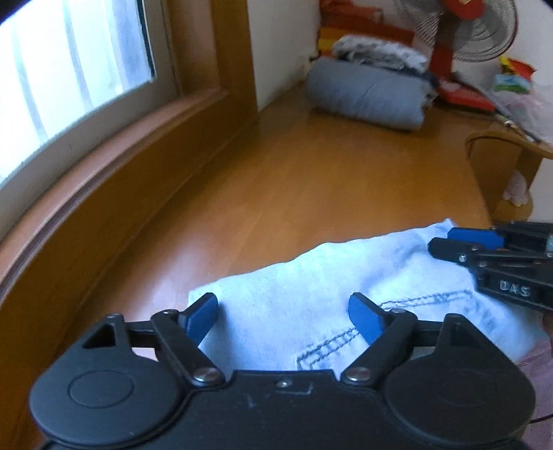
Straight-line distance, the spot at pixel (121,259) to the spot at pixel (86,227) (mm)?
approximately 57 mm
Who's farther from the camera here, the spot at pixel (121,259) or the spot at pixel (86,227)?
the spot at pixel (121,259)
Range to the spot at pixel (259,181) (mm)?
approximately 321 mm
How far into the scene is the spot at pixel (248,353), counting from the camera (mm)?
approximately 141 mm
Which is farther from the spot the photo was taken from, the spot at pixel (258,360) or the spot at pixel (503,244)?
the spot at pixel (503,244)
